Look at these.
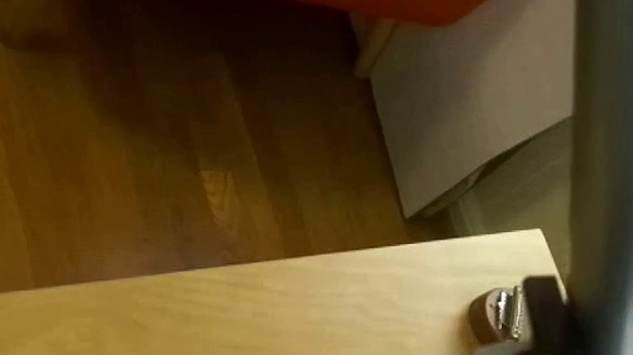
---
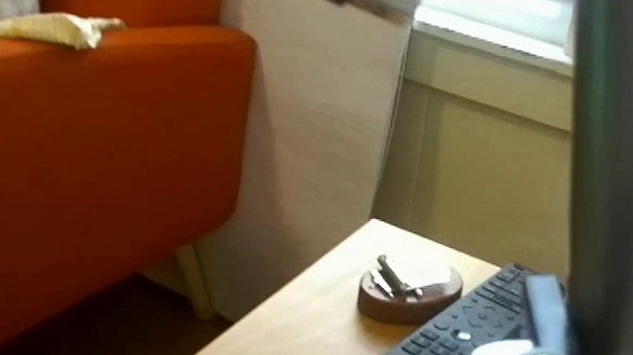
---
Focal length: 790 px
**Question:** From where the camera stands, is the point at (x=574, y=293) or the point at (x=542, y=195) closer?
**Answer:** It's the point at (x=574, y=293).

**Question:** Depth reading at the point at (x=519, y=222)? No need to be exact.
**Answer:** I'd say 1.3 metres.

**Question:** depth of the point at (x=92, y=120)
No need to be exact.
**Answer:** The camera is 1.1 metres from the point at (x=92, y=120).

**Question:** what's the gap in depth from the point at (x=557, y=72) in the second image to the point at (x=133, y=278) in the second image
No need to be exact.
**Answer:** About 0.6 metres.

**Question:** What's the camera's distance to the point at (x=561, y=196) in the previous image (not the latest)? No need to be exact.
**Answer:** Approximately 1.3 metres.

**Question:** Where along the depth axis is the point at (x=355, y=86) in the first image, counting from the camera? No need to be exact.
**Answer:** 1.7 metres or so.

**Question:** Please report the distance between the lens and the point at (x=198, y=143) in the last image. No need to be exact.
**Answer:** About 1.3 metres.

